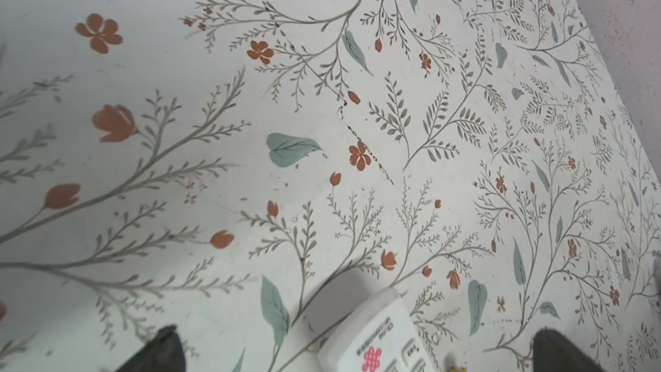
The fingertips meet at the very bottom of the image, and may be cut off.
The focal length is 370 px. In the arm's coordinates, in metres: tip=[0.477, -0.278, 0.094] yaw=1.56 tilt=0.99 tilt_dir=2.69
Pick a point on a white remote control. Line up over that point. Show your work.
White remote control: at (377, 367)
Going straight down, the gripper lands at: (247, 333)
Error right in the image ≈ 0.059 m
Error up in the image ≈ -0.015 m
Image right, in the arm's axes = (cos(yaw), sin(yaw)) = (cos(1.56), sin(1.56)) = (0.011, 1.000)
Image up, in the arm's axes = (-sin(yaw), cos(yaw)) = (-1.000, 0.011)
Move = error right × image right + error up × image up = 0.059 × (0.011, 1.000) + (-0.015) × (-1.000, 0.011) = (0.016, 0.059) m
Target = tip + move = (0.477, -0.278) + (0.016, 0.059) = (0.493, -0.219) m
Distance to move = √(0.016² + 0.059²) = 0.061 m
Already lined up (within 0.02 m)? 0.061 ≥ 0.02, so no
